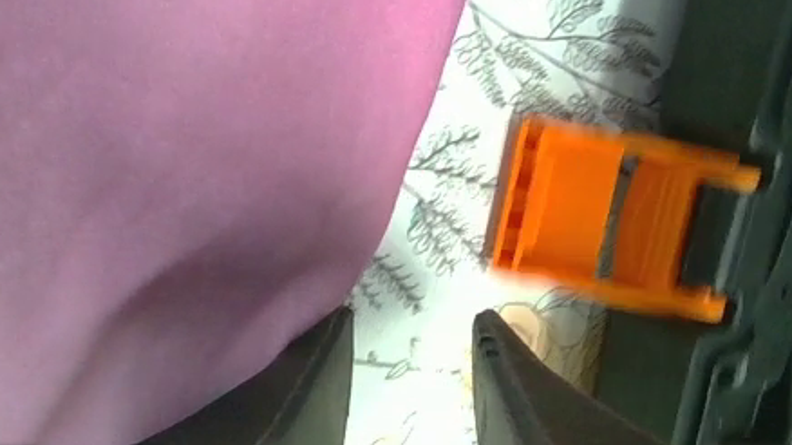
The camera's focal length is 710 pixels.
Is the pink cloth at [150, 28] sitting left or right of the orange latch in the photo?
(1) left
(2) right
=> 1
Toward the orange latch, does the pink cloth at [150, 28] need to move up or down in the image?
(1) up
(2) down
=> 2
